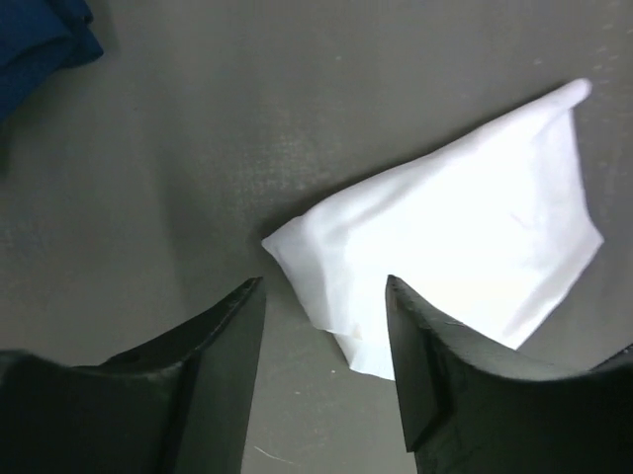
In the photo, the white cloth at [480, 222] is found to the right of the gripper.
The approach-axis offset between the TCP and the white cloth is 3.0 inches.
